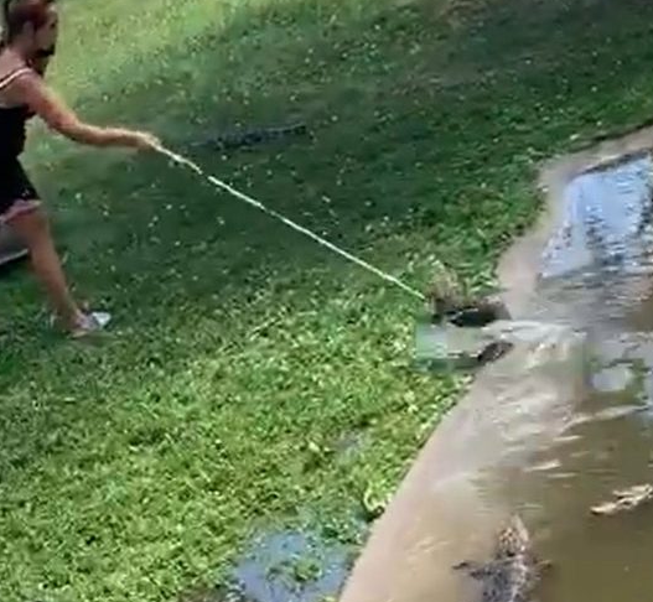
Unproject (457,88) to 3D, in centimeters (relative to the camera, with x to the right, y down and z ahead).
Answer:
(70, -113, 1000)

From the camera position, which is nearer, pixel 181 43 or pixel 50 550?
pixel 50 550

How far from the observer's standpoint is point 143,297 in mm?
8463

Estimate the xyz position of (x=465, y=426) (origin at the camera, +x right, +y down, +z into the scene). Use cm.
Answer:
(49, 45, 670)

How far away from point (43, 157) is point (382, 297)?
3.82 m

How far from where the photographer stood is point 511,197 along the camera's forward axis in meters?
8.44

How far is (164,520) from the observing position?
6.53m

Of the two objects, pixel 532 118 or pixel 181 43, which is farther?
pixel 181 43

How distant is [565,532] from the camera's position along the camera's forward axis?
19.6 feet

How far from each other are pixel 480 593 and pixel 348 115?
4.84 metres

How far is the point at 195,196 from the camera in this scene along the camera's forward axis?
9618mm

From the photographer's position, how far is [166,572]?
622 centimetres

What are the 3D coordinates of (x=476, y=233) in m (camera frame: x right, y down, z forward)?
(0.65, -0.29, 8.15)

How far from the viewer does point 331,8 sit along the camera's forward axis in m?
12.3

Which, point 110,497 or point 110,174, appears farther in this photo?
point 110,174

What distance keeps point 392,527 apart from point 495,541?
399 millimetres

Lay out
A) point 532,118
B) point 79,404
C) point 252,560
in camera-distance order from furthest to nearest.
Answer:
point 532,118 → point 79,404 → point 252,560

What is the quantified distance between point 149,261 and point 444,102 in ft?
6.36

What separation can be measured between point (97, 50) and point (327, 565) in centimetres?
797

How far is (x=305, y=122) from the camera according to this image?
10248 millimetres

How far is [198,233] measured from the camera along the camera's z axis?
9082 mm

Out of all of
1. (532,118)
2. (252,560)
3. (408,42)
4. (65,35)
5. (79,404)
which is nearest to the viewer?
(252,560)

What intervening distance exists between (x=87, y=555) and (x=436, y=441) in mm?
1273
